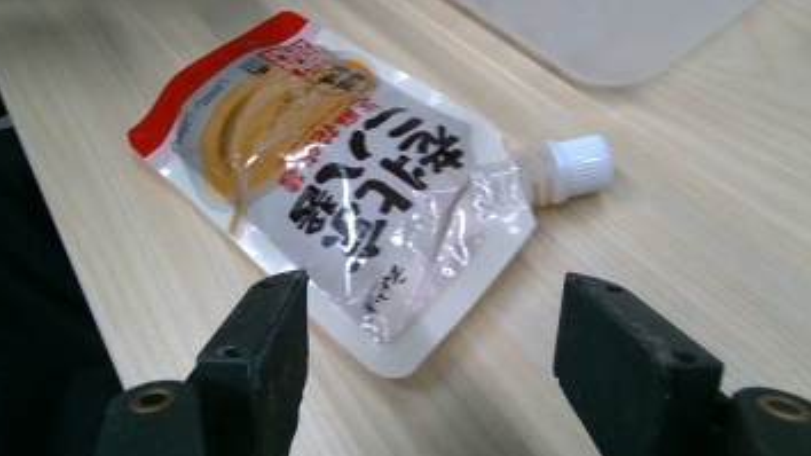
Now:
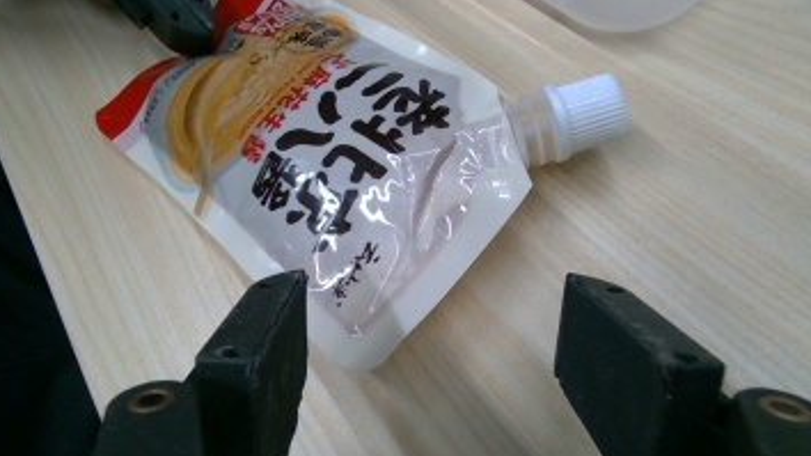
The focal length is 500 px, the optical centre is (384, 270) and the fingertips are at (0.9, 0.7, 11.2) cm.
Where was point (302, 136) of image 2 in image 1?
[336, 170]
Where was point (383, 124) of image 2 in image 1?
[408, 164]
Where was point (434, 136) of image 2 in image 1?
[451, 175]
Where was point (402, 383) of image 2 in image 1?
[427, 393]
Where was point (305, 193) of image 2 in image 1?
[340, 221]
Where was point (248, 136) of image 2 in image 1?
[286, 167]
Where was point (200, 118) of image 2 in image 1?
[235, 145]
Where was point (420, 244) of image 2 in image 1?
[441, 268]
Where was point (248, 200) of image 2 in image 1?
[283, 223]
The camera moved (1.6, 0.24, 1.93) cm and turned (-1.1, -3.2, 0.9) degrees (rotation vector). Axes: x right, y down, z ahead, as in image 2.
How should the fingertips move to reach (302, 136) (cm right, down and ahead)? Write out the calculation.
In image 1: (336, 170)
Lens distortion: small
Corrected for the turn = (336, 170) rotated by (1.1, 3.2, -0.9) degrees = (362, 161)
Shift in x = 362 − 302 = 60 px
Pixels from centre = 362 − 384 = -22 px
Depth = (focal length × move right − pixels from centre × move ahead) / shift = (500 × 1.6 − (-22) × 1.93) / 60 = (800 − (-42.46)) / 60 = 842.46 / 60 = 14.0 cm
Right of the camera = (x − centre x) × depth / focal length = (302 − 384) × 14.0 / 500 = -2.3 cm
Down from the camera = (y − centre y) × depth / focal length = (136 − 270) × 14.0 / 500 = -3.8 cm
Offset = (right, down, depth) − fingertips = (-2.3, -3.8, 14.0) − (0.9, 0.7, 11.2) = (-3.2, -4.5, 2.8) cm
Would closing now pinch that exact spot? no
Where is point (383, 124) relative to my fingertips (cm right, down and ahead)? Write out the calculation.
In image 1: (408, 164)
Lens distortion: small
Corrected for the turn = (408, 164) rotated by (1.1, 3.2, -0.9) degrees = (434, 153)
Shift in x = 434 − 383 = 51 px
Pixels from centre = 434 − 384 = 50 px
Depth = (focal length × move right − pixels from centre × move ahead) / shift = (500 × 1.6 − 50 × 1.93) / 51 = (800 − 96.5) / 51 = 703.5 / 51 = 13.8 cm
Right of the camera = (x − centre x) × depth / focal length = (383 − 384) × 13.8 / 500 = 0.0 cm
Down from the camera = (y − centre y) × depth / focal length = (124 − 270) × 13.8 / 500 = -4.0 cm
Offset = (right, down, depth) − fingertips = (0.0, -4.0, 13.8) − (0.9, 0.7, 11.2) = (-0.9, -4.7, 2.6) cm
Would closing now pinch that exact spot? no
